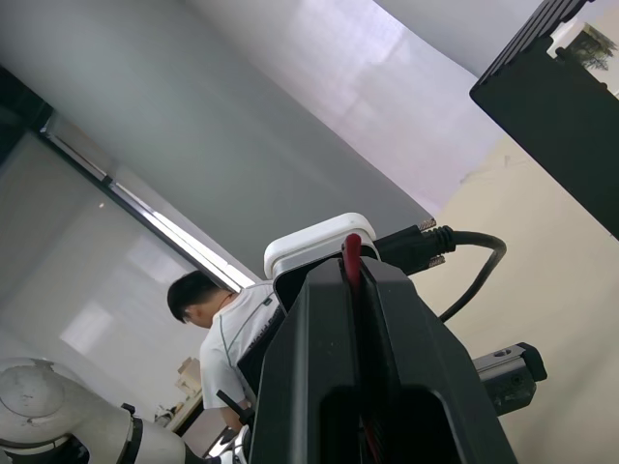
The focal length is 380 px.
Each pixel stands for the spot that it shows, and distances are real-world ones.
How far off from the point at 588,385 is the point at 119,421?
339 millimetres

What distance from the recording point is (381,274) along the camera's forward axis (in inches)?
3.13

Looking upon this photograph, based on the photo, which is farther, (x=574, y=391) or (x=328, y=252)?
(x=574, y=391)

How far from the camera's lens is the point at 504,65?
16.8 cm

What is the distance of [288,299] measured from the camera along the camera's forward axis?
0.159 m

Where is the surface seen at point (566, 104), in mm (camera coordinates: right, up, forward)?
(119, 60, 174)

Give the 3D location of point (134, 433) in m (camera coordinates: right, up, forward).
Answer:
(-0.144, -0.164, 0.306)

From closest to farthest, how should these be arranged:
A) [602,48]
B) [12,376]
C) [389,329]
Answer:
[389,329] → [12,376] → [602,48]

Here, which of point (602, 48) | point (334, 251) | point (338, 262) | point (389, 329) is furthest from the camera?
point (602, 48)

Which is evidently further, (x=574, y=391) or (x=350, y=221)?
(x=574, y=391)

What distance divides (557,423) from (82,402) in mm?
333

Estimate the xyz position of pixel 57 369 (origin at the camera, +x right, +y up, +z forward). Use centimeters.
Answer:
(-20.0, -10.8, 29.4)

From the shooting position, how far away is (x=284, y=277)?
155 millimetres

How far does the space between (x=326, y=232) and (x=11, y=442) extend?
27.6cm

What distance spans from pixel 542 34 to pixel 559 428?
0.728ft

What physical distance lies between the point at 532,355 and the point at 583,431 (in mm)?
102

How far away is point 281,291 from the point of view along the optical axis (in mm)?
157

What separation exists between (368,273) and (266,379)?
0.100 ft

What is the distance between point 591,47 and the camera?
45.5 centimetres

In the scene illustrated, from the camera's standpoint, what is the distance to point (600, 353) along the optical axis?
0.783 feet

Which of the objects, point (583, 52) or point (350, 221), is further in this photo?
point (583, 52)

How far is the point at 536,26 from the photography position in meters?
0.158

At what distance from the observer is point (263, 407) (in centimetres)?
6.3
